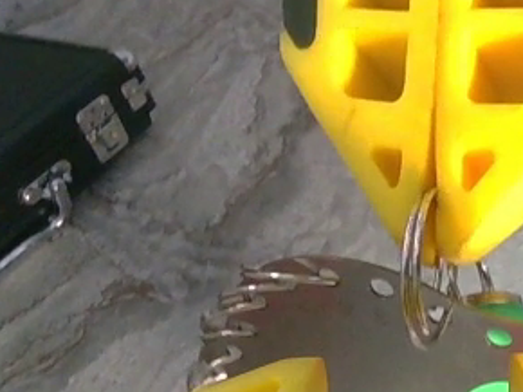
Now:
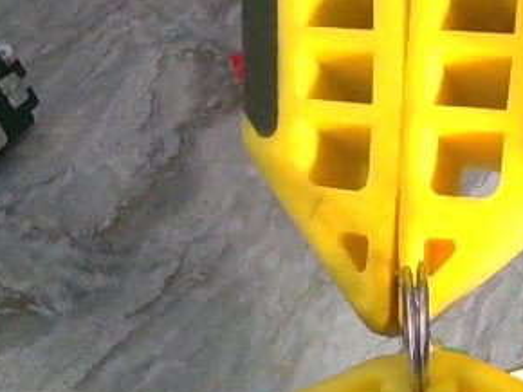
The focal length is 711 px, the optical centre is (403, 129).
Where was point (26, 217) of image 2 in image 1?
[145, 211]
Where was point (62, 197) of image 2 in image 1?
[176, 194]
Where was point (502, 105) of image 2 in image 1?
moved
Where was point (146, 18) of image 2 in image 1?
[250, 26]
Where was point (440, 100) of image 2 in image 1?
moved
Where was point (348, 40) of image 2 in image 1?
moved
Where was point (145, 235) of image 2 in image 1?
[251, 231]
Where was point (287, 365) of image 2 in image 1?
hidden
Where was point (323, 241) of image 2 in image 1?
moved
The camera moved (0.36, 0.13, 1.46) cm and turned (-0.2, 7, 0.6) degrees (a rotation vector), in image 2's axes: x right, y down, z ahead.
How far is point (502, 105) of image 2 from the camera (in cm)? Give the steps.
In image 1: it moved, so can't triangulate
Estimated depth ≈ 10.7 cm
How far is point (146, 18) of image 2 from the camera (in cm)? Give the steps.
In image 1: (250, 26)
Lens distortion: small
With the camera's turn undone = (250, 26) rotated by (0.2, -7, -0.6) degrees = (155, 22)
Parallax in x = 155 - 146 = 9 px, too small to triangulate
Estimated depth ≈ 60.6 cm
